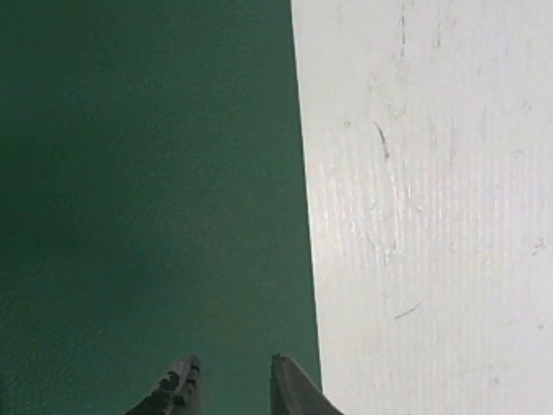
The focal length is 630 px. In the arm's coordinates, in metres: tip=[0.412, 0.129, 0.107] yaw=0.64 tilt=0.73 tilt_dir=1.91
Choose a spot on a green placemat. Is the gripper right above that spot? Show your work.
Green placemat: pixel (33, 99)
Going straight down, the gripper lands at: (178, 301)
Offset right in the picture: about -0.047 m
Offset up in the picture: about 0.069 m
Picture right, in the arm's axes = (cos(yaw), sin(yaw)) = (cos(0.64), sin(0.64)) = (0.802, 0.597)
Picture up, in the arm's axes = (-sin(yaw), cos(yaw)) = (-0.597, 0.802)
Move = offset right * picture right + offset up * picture up = -0.047 * (0.802, 0.597) + 0.069 * (-0.597, 0.802) = (-0.079, 0.027) m
Goal = tip + move = (0.412, 0.129) + (-0.079, 0.027) = (0.333, 0.156) m
Distance to move = sqrt((-0.079)^2 + 0.027^2) = 0.083 m
Lined up (within 0.02 m)? 0.083 >= 0.02, so no
